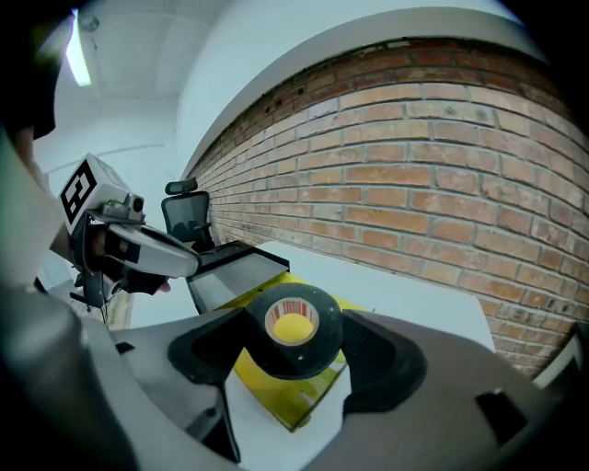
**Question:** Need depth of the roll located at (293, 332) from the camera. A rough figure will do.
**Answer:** 208 mm

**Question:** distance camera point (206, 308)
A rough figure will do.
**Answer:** 188 mm

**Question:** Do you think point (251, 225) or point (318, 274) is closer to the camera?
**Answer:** point (318, 274)

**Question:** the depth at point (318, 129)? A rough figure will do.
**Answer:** 378 mm

